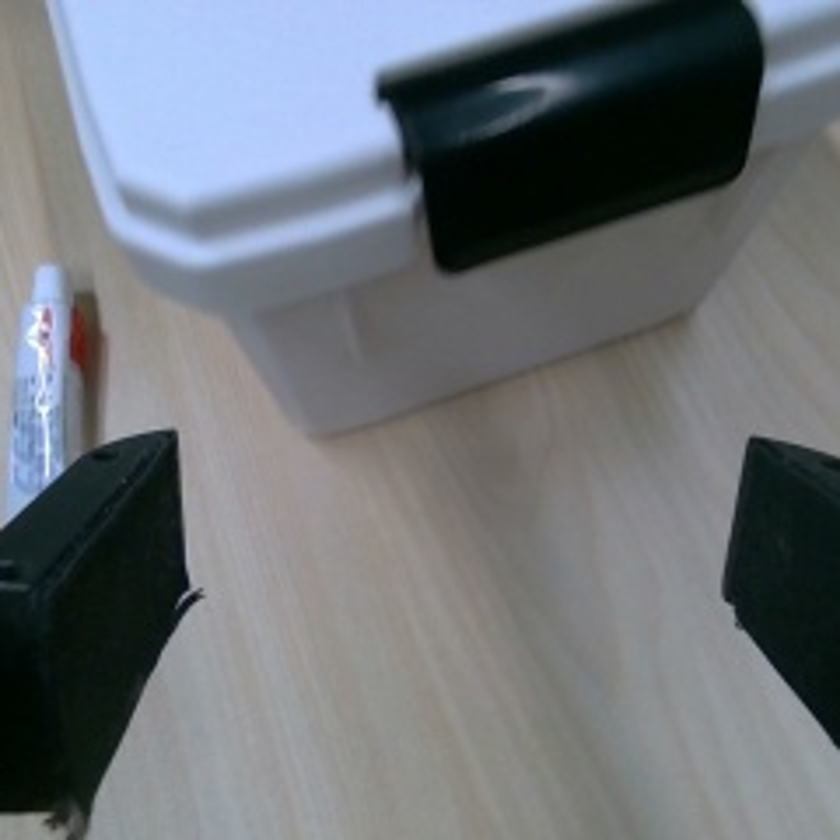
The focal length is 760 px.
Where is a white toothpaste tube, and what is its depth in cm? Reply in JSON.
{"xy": [50, 344], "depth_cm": 26.9}
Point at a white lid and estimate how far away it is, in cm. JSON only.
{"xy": [253, 183], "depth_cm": 13.2}
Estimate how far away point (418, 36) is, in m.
0.141
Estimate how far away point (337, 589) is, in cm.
25.1
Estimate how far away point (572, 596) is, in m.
0.244
